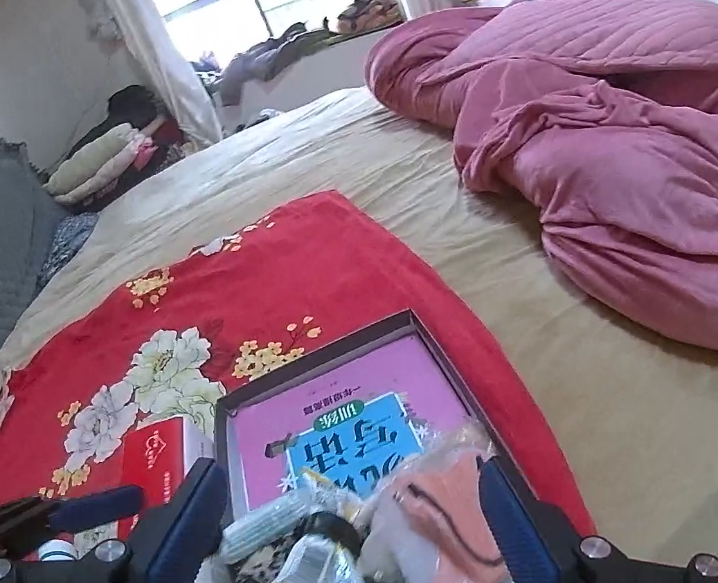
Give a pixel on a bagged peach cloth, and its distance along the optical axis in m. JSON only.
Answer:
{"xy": [450, 530], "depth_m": 0.196}

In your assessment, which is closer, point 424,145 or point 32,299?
point 424,145

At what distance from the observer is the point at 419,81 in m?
0.86

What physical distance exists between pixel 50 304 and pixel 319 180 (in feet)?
2.76

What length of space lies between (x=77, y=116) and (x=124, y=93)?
0.36 meters

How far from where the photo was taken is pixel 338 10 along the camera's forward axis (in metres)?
2.77

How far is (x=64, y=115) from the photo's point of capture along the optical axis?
2052 mm

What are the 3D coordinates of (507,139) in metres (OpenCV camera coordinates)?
(0.182, -0.194, 0.485)

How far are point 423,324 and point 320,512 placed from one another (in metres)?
0.21

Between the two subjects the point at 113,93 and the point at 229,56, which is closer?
the point at 113,93

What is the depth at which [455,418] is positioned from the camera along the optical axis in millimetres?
338

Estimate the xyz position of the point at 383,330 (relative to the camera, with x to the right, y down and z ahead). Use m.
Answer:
(0.025, 0.040, 0.427)

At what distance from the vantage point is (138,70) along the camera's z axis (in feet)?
7.45

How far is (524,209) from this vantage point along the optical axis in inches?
22.29

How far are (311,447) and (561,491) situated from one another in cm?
21.9

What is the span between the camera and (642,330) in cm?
34.4

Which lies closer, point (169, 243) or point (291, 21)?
point (169, 243)

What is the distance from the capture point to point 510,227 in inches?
21.49
